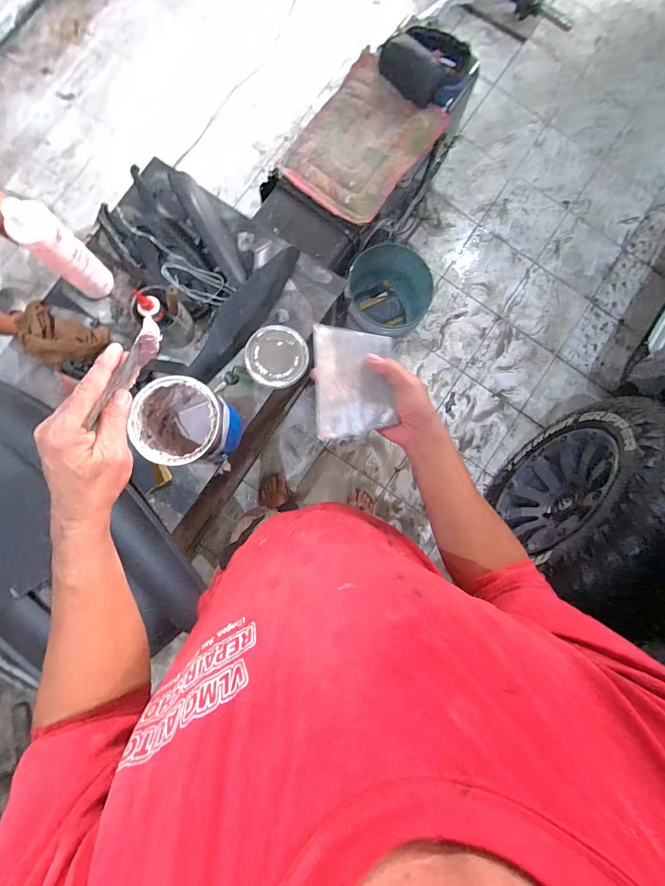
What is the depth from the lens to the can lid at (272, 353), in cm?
86.2
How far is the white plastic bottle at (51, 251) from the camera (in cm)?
74.2
